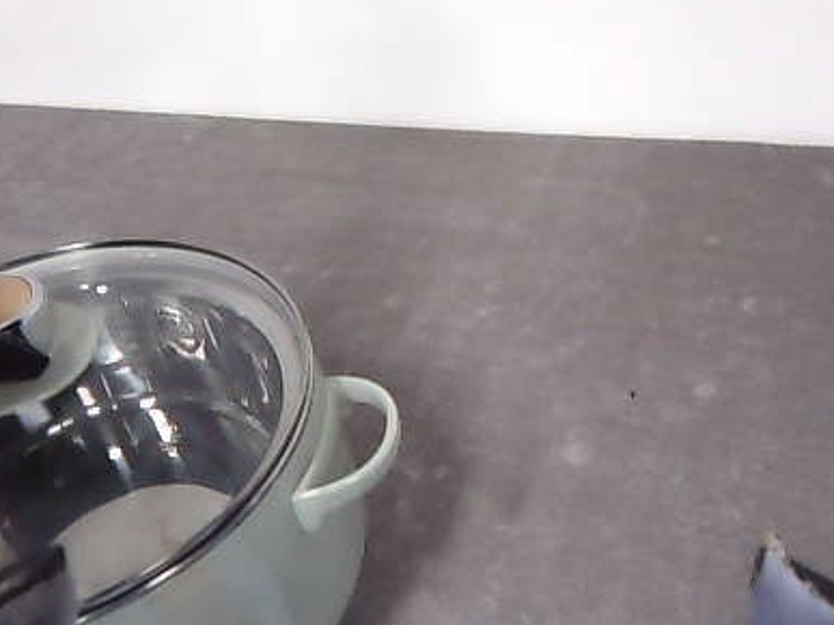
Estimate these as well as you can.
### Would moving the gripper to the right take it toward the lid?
No

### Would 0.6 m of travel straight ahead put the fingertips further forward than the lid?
Yes

